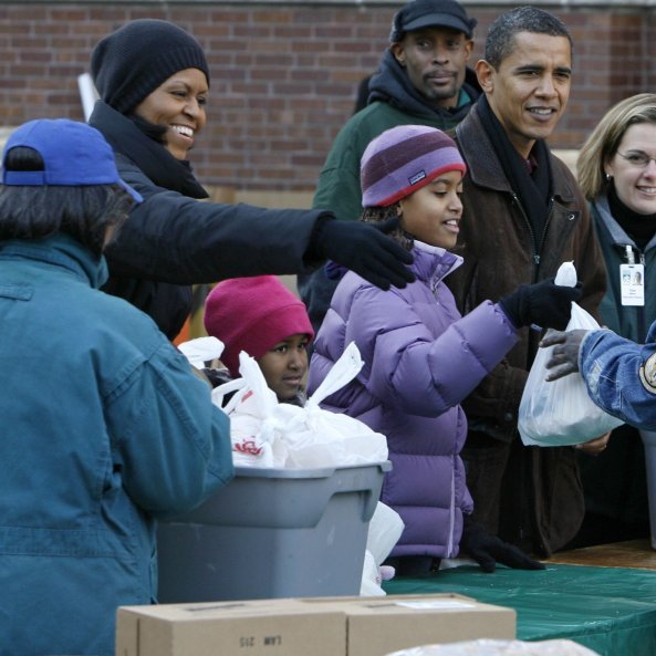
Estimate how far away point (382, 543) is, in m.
9.305
